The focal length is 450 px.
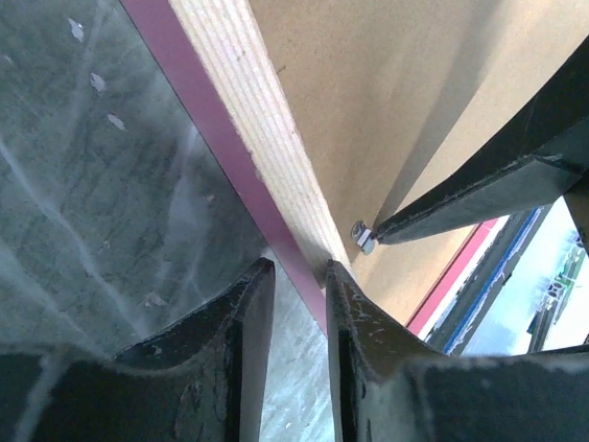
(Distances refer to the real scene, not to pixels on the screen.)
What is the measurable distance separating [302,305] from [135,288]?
8.2 cm

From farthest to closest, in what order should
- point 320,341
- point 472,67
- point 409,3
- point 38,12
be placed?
point 320,341 → point 472,67 → point 409,3 → point 38,12

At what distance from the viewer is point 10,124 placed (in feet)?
0.275

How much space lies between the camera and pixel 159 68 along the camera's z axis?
0.327ft

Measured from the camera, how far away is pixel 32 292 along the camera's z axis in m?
0.101

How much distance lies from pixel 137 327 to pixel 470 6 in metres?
0.160

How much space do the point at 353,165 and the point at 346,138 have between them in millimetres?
13

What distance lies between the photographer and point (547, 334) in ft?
3.244

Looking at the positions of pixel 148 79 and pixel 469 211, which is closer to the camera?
pixel 148 79

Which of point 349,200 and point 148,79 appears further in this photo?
point 349,200

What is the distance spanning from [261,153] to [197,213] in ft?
0.102

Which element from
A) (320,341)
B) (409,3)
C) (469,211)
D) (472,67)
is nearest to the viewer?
(409,3)

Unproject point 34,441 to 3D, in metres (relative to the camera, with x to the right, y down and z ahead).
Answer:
(-0.018, 0.015, 0.031)

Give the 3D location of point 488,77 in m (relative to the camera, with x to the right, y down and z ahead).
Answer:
(0.090, -0.066, 0.203)

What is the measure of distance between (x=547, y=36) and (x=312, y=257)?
0.202m

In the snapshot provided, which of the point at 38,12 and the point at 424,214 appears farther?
the point at 424,214

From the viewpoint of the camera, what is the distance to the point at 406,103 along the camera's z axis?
6.33 inches

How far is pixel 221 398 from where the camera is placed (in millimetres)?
71

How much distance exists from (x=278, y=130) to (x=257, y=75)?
1.5 cm

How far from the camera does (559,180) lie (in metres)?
0.146

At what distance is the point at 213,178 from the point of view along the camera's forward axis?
12.4 cm

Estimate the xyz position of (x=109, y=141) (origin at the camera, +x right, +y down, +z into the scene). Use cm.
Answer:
(-4.0, -1.7, 9.9)

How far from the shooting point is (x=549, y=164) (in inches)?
5.28
